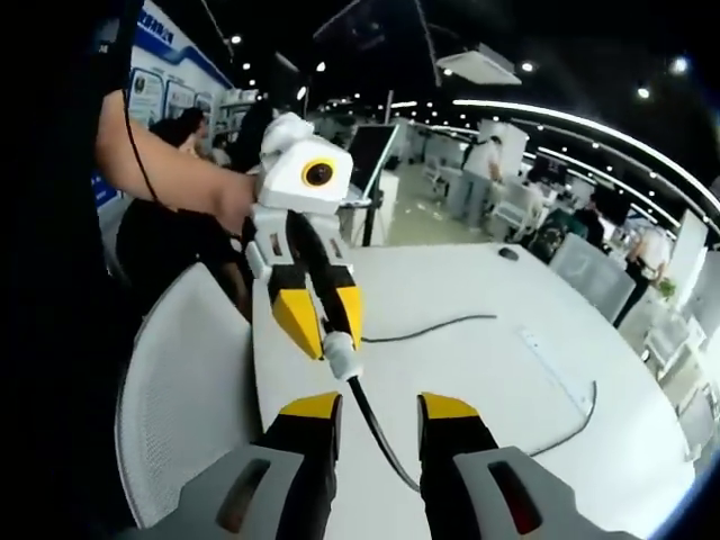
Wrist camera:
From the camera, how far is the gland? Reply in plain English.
Somewhere near 13.2 cm.

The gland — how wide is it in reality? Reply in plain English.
Looks like 1.8 cm.

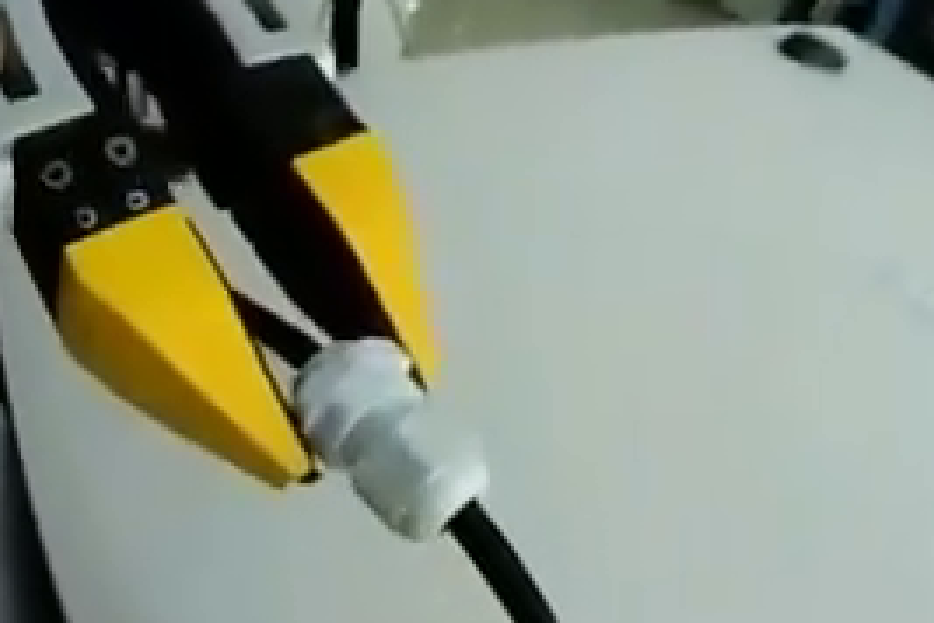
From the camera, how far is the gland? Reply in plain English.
Somewhere near 10.1 cm.

